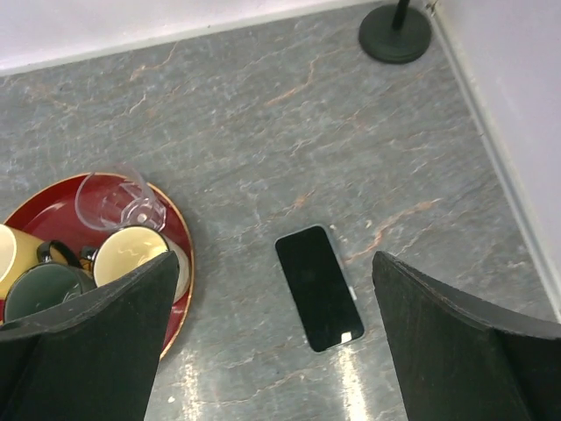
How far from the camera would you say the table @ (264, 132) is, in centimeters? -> Depth: 51 centimeters.
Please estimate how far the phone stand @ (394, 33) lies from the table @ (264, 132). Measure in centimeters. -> My estimate is 26 centimeters.
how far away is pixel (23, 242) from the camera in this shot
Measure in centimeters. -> Around 38 centimeters.
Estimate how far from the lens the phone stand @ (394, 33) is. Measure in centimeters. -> Roughly 54 centimeters from the viewpoint.
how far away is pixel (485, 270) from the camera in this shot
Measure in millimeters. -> I'd estimate 420 millimeters.
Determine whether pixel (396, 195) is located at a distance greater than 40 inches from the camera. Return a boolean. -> false
